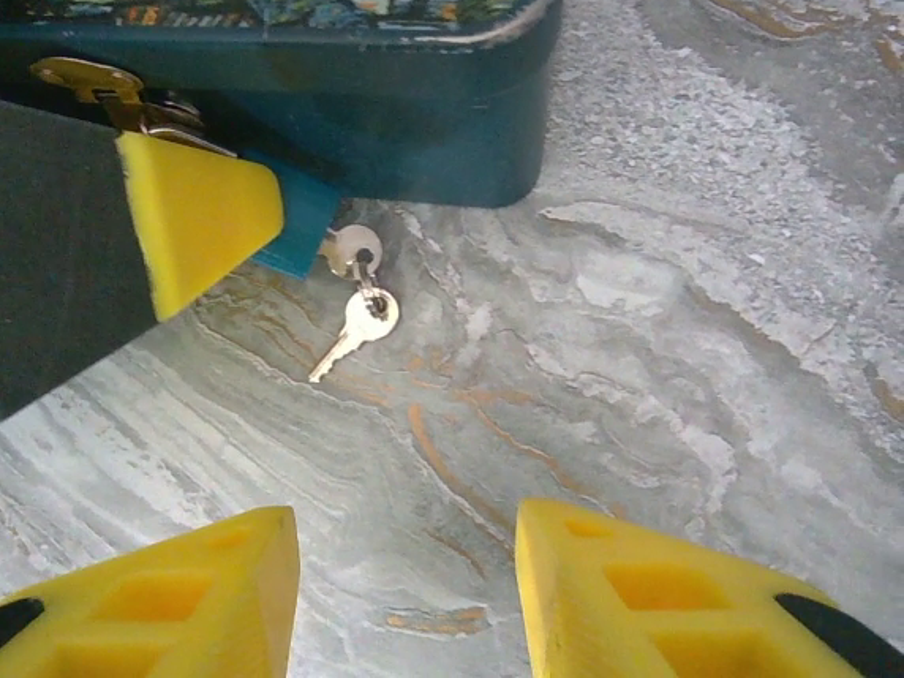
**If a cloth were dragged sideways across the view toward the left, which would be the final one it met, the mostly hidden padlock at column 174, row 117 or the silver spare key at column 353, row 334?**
the mostly hidden padlock

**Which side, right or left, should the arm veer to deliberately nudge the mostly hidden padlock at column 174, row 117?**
left

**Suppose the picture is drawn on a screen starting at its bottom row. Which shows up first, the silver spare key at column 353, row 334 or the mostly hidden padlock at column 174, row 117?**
the silver spare key

